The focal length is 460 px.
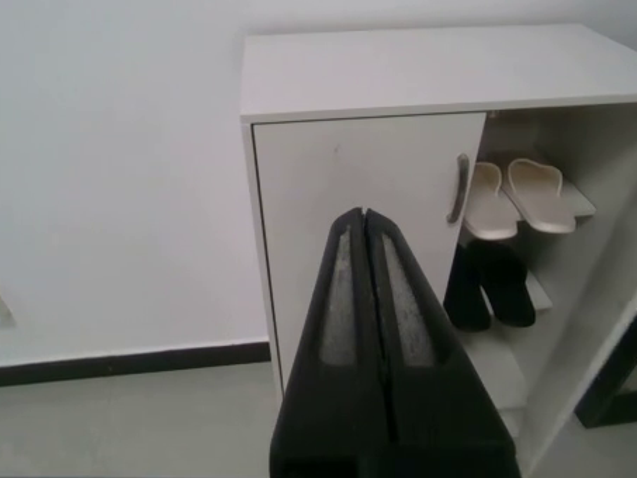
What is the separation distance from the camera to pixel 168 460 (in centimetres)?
92.0

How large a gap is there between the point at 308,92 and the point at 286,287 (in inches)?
9.18

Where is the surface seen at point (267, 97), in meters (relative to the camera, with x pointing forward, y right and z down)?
(0.439, -0.048, -0.134)

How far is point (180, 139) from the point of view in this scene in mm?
712

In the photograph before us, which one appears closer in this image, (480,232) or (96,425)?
(480,232)

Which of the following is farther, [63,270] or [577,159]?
[63,270]

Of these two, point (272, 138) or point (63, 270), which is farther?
point (63, 270)

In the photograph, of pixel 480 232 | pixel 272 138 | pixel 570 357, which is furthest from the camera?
pixel 570 357

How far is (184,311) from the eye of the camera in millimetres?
953

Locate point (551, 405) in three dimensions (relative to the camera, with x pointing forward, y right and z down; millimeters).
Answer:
(797, 411, 293)

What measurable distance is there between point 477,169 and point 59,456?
0.965 m

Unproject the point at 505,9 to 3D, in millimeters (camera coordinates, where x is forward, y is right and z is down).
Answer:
(651, 266, -327)

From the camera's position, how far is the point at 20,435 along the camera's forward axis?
3.152ft

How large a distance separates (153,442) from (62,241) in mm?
449

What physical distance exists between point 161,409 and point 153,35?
2.460ft

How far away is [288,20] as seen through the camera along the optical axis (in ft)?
2.054

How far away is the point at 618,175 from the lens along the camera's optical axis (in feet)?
1.954

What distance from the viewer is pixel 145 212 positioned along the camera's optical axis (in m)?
0.789

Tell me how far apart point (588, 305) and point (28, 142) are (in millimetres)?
869

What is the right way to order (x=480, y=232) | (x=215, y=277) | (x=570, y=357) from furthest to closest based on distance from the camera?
(x=215, y=277), (x=570, y=357), (x=480, y=232)

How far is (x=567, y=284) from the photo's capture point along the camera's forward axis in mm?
725

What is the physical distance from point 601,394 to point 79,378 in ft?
3.582

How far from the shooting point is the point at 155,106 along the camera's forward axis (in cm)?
67.7
